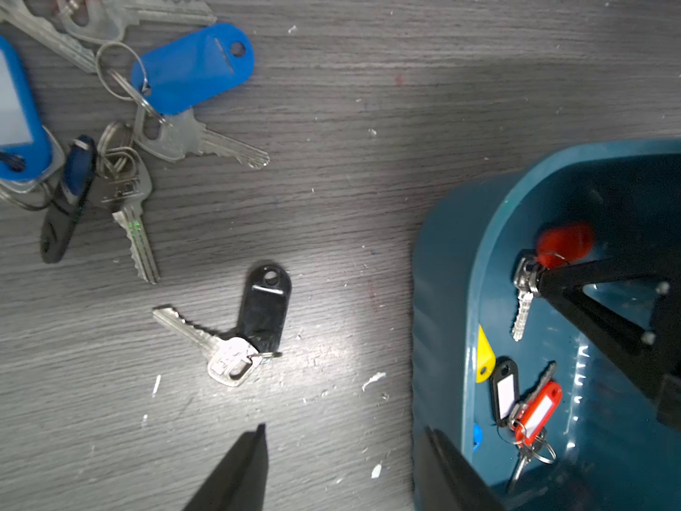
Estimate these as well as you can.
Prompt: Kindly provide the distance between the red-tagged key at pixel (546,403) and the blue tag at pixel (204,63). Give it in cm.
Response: 27.3 centimetres

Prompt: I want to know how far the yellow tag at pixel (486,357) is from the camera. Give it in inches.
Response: 7.8 inches

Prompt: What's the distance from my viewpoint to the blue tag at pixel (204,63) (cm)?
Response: 12.5 centimetres

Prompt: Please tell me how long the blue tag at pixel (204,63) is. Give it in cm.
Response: 4.3 centimetres

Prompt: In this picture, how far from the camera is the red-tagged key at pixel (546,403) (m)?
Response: 0.219 metres

